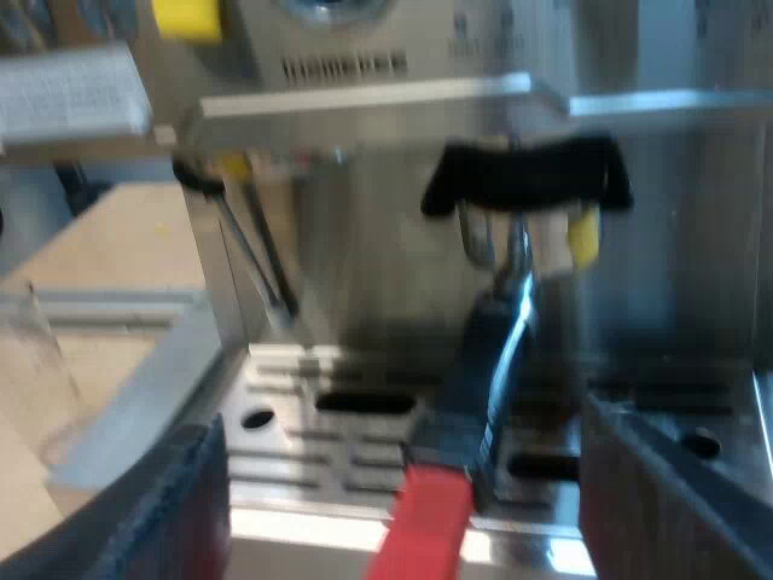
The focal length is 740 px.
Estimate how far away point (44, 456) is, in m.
0.484
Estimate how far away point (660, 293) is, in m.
0.368
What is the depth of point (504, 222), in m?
0.288
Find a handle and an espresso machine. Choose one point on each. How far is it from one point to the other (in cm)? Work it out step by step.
Handle: at (581, 168), depth ≈ 26.8 cm
Espresso machine: at (371, 87), depth ≈ 21.9 cm
Offset across the image ≈ 7.6 cm
Depth offset = 26.8 - 21.9 = 4.9 cm
Total distance = √(offset across the image² + depth offset²) = √(7.6² + 4.9²) = 9.0 cm
